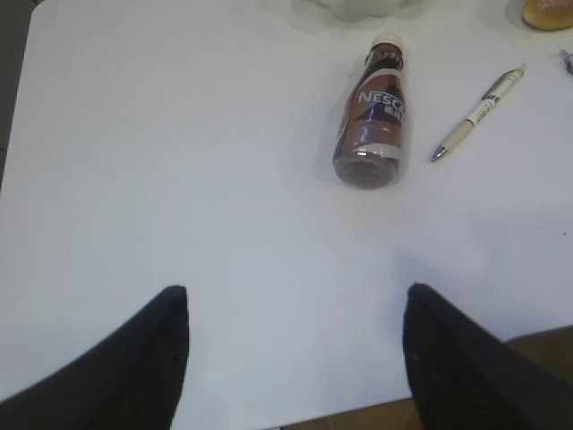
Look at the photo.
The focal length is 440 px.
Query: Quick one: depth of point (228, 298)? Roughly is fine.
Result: 39 centimeters.
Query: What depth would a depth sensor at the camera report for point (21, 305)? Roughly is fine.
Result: 42 centimeters.
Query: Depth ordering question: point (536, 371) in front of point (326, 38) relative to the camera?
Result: Yes.
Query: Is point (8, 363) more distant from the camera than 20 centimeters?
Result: Yes.
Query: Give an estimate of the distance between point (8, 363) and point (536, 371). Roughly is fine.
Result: 44 centimeters.
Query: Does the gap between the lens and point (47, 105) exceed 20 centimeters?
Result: Yes.
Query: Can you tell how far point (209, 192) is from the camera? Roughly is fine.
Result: 44 centimeters.
